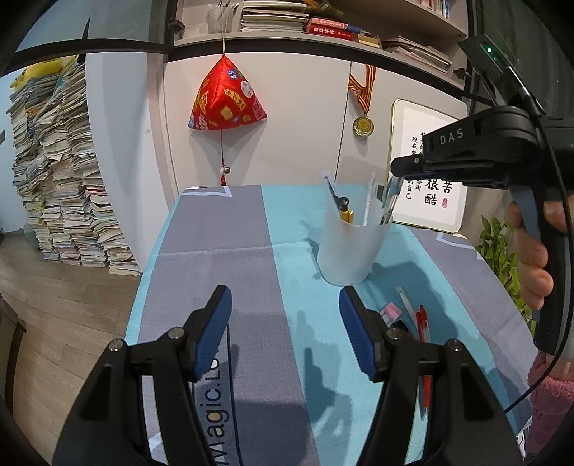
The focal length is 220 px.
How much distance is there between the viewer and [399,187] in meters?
0.194

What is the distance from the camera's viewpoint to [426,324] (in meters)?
0.201

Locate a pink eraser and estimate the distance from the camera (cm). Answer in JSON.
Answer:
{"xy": [389, 312], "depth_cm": 21.9}

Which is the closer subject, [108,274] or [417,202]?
[417,202]

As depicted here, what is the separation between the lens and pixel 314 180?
0.690 meters

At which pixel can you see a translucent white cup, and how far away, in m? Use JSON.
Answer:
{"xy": [348, 247], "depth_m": 0.223}

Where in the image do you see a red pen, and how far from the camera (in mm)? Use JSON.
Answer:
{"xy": [423, 323], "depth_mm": 202}

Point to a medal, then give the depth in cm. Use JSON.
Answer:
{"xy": [363, 124], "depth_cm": 56.9}

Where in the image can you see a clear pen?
(368, 203)

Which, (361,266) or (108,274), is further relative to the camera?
(108,274)

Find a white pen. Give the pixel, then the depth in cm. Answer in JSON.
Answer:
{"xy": [405, 301], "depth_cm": 24.0}

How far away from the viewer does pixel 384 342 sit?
0.228 ft

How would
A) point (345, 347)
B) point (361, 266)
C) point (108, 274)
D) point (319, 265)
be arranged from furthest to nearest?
1. point (108, 274)
2. point (319, 265)
3. point (361, 266)
4. point (345, 347)

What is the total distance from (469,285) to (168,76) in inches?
32.17

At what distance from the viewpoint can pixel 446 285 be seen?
0.263m

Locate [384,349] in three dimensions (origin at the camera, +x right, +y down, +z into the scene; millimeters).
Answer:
(35, 42, 67)

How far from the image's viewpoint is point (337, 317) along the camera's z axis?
0.744 feet

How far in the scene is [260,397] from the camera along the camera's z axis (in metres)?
0.154

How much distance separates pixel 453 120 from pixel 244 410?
22.02 inches

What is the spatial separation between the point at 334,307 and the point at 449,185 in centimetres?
33.5

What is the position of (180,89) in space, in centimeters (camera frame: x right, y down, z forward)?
(-29.3, -39.2, 44.9)

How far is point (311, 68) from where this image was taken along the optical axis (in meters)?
0.464

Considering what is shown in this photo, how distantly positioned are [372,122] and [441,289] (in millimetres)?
532
